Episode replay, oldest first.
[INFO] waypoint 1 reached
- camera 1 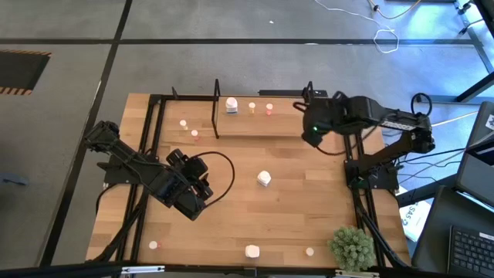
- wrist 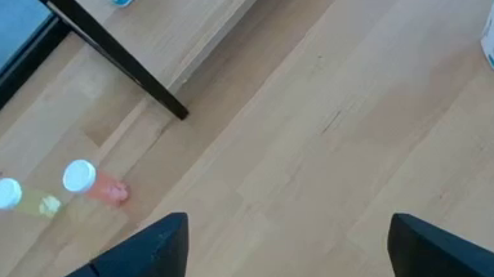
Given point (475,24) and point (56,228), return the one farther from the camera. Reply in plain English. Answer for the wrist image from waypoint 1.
Checking point (475,24) against point (56,228), the farther from the camera turns out to be point (56,228).
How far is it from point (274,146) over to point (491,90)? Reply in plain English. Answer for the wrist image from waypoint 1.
The distance separating point (274,146) and point (491,90) is roughly 17.4 centimetres.
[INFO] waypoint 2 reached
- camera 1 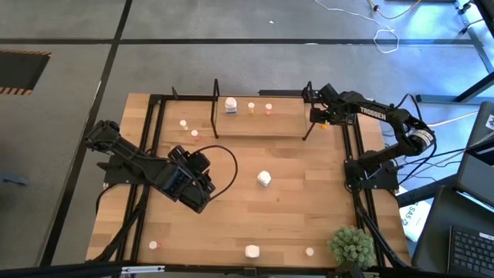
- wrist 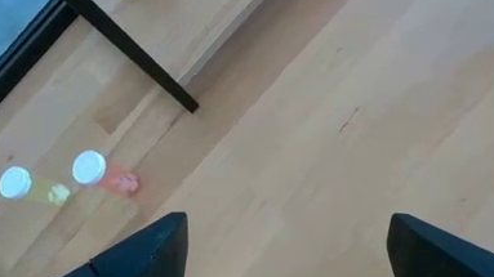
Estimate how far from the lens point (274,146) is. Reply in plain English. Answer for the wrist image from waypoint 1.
Measured from the camera, point (274,146) is 35.9 centimetres away.
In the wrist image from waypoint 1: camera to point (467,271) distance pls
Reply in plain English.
The estimated depth of point (467,271) from the camera is 7.2 centimetres.
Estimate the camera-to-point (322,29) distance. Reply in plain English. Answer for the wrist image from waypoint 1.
From where the picture was taken, point (322,29) is about 38.7 centimetres away.
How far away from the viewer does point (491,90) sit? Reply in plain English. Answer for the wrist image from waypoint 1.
Looking through the camera, point (491,90) is about 32.0 centimetres away.
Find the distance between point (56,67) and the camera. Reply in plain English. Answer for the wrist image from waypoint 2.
In camera coordinates, point (56,67) has a depth of 45.7 centimetres.
